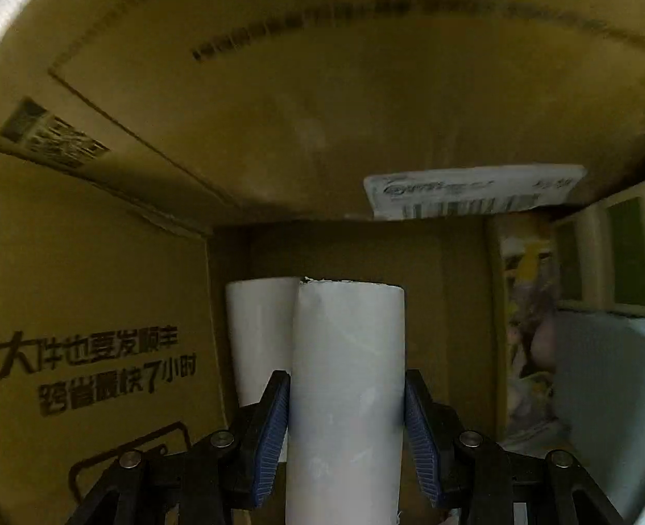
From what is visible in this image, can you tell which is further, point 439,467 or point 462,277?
point 462,277

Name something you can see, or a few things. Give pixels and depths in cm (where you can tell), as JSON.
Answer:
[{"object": "cardboard box", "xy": [83, 266]}, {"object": "white paper tube", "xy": [345, 411], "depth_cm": 9.2}]

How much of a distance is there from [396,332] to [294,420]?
0.047 meters

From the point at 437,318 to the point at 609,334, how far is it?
0.101 metres

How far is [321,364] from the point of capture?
9.7 centimetres

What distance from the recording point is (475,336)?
167mm

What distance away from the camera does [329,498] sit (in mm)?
85

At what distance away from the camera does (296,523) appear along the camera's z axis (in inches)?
3.52

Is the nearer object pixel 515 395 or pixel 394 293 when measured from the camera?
pixel 394 293

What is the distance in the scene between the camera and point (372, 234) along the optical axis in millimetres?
195

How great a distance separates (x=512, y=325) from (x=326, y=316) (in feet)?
0.376

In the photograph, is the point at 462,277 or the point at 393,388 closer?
the point at 393,388

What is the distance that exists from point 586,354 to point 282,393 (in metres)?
0.149

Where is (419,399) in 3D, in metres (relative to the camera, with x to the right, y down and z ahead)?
(0.030, 0.042, 0.090)

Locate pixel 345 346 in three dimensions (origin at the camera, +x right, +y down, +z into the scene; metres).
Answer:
(0.007, 0.026, 0.096)

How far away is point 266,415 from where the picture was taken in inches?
3.30

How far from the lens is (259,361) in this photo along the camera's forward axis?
0.513 feet

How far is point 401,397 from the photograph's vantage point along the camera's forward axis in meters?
0.102
